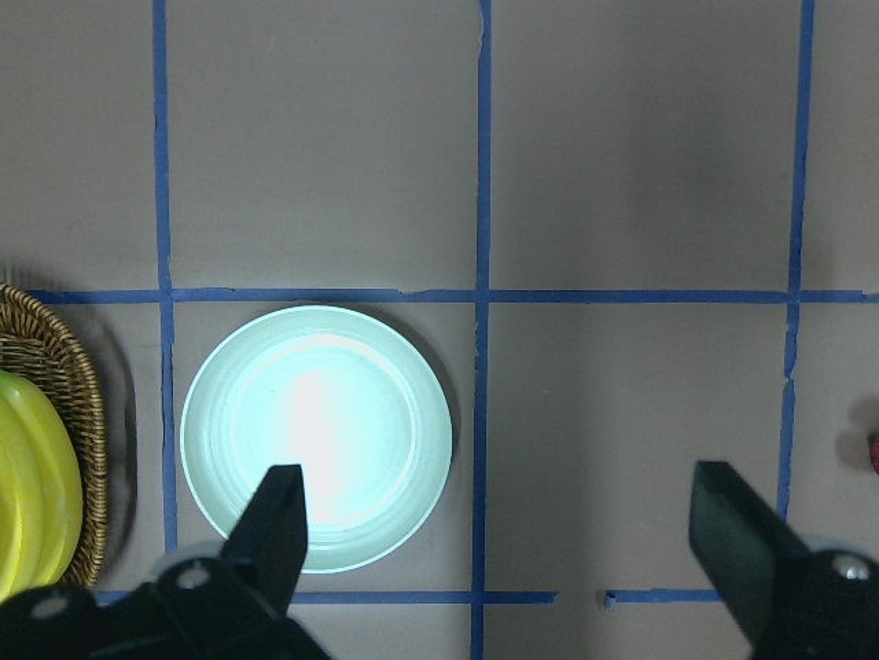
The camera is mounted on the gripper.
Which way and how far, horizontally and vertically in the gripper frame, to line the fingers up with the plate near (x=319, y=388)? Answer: 11.7 centimetres to the left, 7.3 centimetres down
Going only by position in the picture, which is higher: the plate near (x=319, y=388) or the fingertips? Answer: the plate near (x=319, y=388)
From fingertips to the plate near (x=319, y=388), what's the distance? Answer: ~34.2 centimetres
